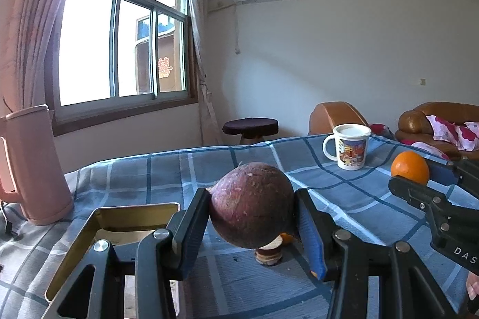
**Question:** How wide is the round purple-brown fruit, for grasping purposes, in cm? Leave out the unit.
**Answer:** 4.6

